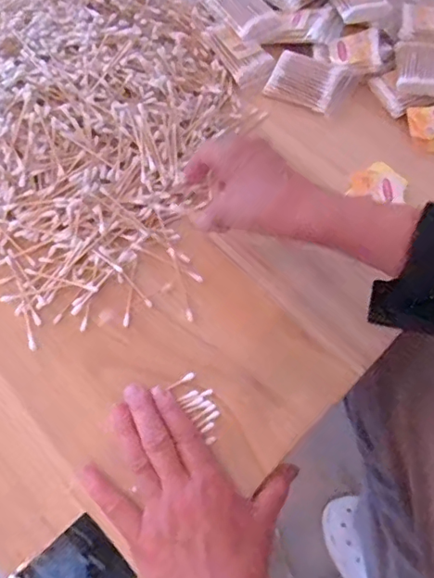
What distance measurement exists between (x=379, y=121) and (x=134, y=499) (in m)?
0.441

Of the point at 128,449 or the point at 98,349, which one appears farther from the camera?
the point at 98,349

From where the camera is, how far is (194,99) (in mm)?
552

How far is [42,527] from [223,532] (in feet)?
0.442

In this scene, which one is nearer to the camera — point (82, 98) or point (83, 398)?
point (83, 398)

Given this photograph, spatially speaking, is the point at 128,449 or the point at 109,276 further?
the point at 109,276

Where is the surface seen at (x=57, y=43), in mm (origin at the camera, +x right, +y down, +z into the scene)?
(-168, -259, 562)

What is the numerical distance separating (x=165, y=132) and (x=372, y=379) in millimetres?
317

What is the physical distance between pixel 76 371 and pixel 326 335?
8.50 inches

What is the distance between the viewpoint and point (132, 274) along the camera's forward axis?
48.9cm

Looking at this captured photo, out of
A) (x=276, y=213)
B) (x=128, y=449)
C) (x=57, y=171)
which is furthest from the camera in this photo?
(x=57, y=171)

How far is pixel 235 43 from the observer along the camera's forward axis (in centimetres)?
58.6

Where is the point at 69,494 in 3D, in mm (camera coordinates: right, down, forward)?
(-111, 155, 417)

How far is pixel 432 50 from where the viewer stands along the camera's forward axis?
570 millimetres

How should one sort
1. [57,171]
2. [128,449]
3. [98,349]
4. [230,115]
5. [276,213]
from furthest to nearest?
1. [230,115]
2. [57,171]
3. [98,349]
4. [128,449]
5. [276,213]

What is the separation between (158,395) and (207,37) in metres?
0.403

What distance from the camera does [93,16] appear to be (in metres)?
0.563

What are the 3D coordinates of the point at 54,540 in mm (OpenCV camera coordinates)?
(-117, 182, 403)

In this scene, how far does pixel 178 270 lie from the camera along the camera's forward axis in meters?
0.492

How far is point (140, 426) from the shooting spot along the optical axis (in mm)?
419

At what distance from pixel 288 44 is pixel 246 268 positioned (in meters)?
0.286

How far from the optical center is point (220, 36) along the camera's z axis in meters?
0.590

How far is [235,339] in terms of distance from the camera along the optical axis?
0.472m
